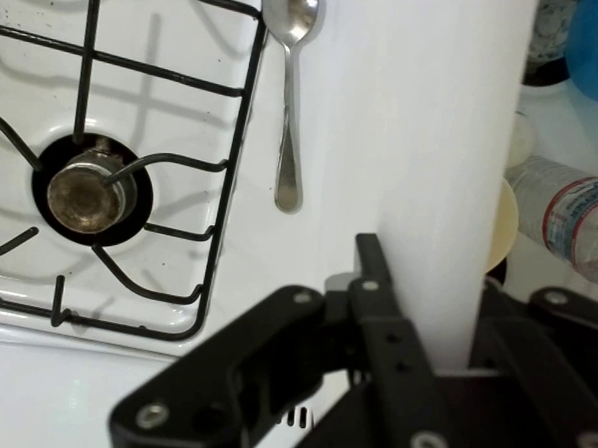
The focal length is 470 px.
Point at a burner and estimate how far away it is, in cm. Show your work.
Position in the image: (96, 213)
Opposite edges: (32, 190), (151, 190)
Span in the image = 151 - 32 = 119 px
Real span ≈ 10.1 cm
Distance from the camera = focal length * real span / span in the image = 470 * 10.1 / 119 = 39.9 cm
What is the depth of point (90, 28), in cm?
32.8
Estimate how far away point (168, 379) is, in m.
0.091
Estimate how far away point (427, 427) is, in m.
0.072
